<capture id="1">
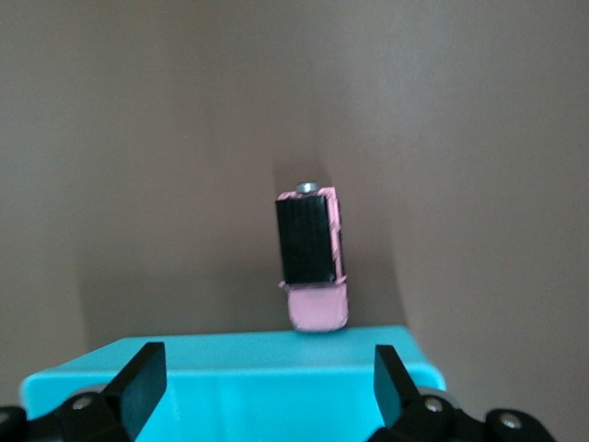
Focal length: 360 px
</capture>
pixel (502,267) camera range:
11.7 in
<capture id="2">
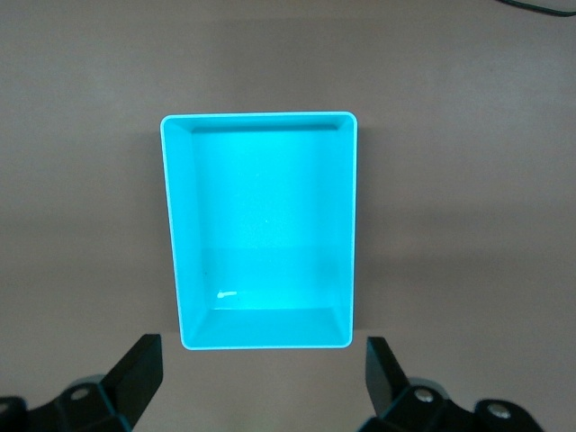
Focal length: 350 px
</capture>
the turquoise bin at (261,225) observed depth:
21.3 in
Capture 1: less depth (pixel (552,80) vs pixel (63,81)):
pixel (552,80)
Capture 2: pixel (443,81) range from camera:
19.6 in
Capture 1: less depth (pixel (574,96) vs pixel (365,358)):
pixel (365,358)
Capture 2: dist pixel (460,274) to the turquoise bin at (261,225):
12.9 in
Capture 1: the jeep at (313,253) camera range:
11.0 in
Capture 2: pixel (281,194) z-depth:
20.9 in
